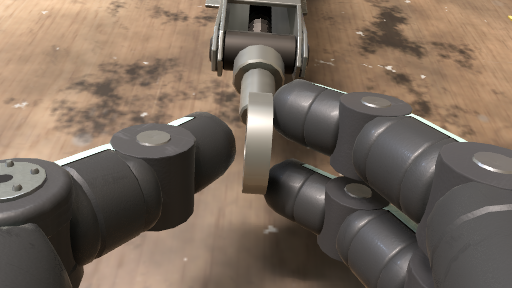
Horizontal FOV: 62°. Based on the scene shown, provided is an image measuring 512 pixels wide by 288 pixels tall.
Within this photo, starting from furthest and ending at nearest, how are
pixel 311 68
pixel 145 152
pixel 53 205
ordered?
pixel 311 68 > pixel 145 152 > pixel 53 205

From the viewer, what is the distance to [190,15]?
324 mm

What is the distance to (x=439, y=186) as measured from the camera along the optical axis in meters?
0.09

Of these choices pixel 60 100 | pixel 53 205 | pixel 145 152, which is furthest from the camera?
pixel 60 100

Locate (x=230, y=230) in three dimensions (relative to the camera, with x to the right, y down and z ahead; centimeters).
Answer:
(-1.1, 3.9, 19.2)

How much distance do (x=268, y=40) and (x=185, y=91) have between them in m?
0.09

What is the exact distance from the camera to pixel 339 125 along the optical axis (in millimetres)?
127

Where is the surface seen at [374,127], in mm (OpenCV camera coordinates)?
(32, -4, 115)

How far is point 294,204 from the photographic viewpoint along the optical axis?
146 mm

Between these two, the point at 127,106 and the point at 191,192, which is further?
the point at 127,106

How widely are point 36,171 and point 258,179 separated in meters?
0.07

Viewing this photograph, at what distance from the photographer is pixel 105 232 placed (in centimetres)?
10.2

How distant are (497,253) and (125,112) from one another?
0.21 m

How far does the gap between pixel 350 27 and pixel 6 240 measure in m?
0.30

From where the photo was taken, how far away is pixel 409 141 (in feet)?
0.35

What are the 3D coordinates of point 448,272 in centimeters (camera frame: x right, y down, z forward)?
(3.2, 2.1, 7.2)

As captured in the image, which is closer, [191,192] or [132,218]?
[132,218]

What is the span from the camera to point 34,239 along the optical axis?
8.0 centimetres

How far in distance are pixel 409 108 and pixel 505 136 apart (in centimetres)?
16.4

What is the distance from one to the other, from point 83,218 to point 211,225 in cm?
9.9

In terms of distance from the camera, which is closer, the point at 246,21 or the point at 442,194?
the point at 442,194

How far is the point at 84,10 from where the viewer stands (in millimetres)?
317

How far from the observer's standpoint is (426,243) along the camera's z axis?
90 millimetres
